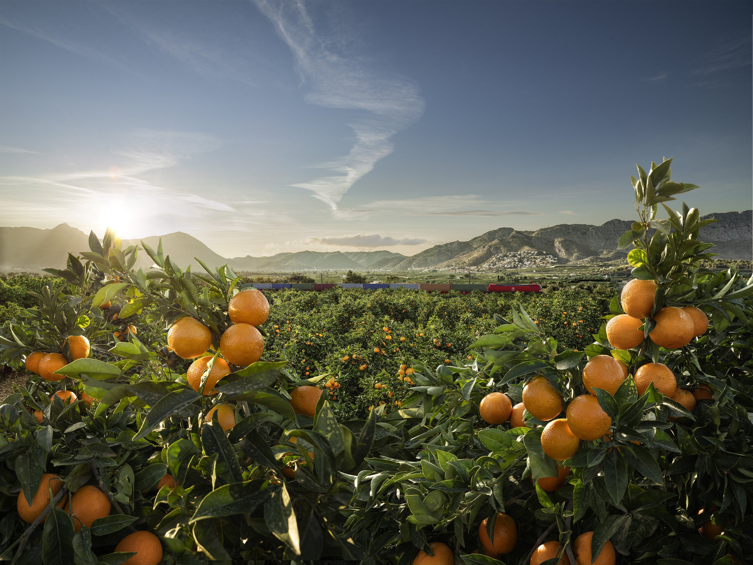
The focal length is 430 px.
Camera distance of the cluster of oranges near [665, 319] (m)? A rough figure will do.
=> 0.66
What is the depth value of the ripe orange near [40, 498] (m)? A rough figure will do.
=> 0.65
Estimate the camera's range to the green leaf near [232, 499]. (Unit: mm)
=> 599
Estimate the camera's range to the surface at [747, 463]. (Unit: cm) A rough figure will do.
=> 66
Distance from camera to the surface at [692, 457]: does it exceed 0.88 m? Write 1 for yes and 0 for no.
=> 0
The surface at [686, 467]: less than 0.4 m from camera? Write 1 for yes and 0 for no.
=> 0
